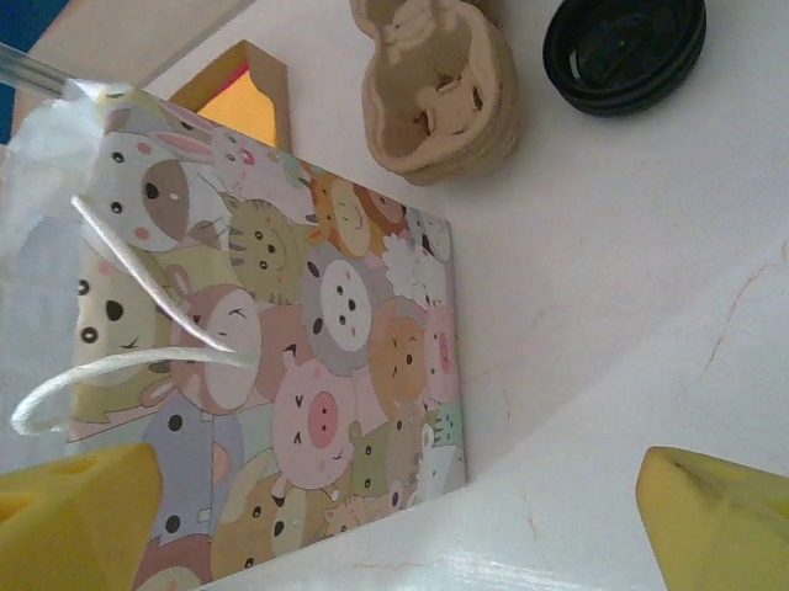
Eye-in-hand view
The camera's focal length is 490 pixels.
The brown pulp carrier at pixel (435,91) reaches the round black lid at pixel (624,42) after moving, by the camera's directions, 114 millimetres to the right, 5 millimetres up and 64 millimetres back.
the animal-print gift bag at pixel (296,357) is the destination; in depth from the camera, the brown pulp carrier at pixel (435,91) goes closer
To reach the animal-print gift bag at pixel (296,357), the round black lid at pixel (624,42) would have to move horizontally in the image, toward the left.
